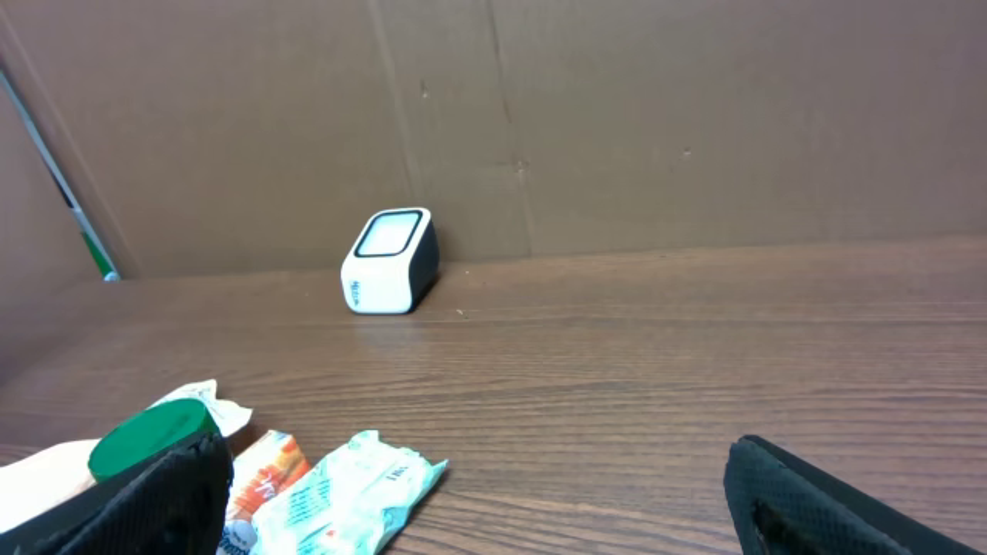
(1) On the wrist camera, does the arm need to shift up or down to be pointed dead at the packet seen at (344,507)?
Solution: As shown by the wrist cam, the gripper reaches the packet seen at (344,507) in aim by moving down.
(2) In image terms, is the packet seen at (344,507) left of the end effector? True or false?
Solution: True
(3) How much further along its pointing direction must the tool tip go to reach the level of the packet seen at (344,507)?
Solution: The gripper's remaining advance to be level with the packet seen at (344,507) is 14.4cm.
